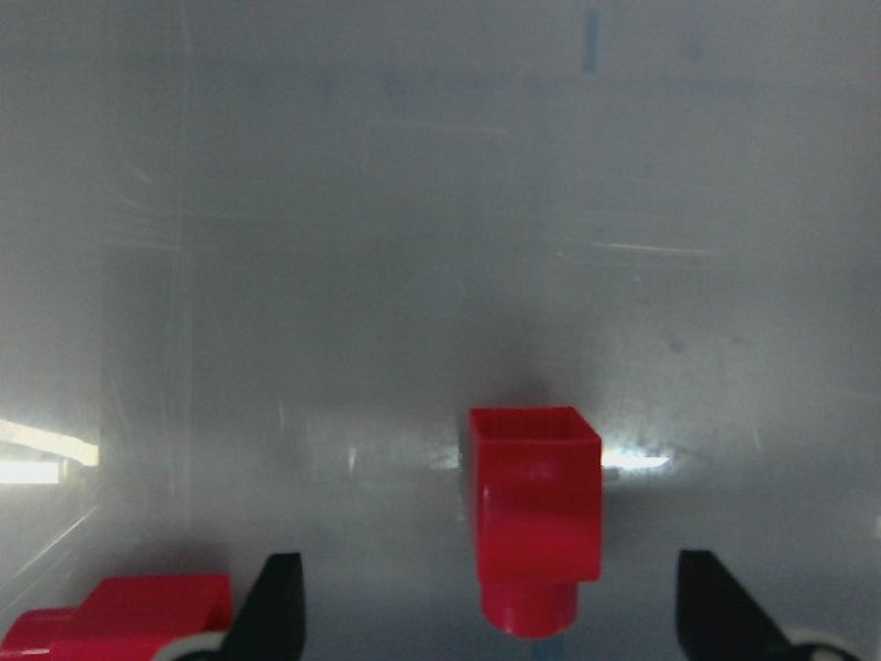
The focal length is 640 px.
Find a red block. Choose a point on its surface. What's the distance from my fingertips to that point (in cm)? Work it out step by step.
Where the fingertips would meet: at (493, 561), depth ≈ 16.0 cm
Red block: at (537, 485), depth ≈ 15.6 cm
Ahead = object depth - fingertip depth = 15.6 - 16.0 = -0.4 cm
Right of the fingertips ≈ 1.0 cm
Down from the fingertips ≈ -2.0 cm
Straight-line distance = √(ahead² + right² + down²) = √((-0.4)² + 1.0² + (-2.0)²) = 2.3 cm
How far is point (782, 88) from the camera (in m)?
0.184
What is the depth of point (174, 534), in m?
0.189
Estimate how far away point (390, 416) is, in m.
0.189
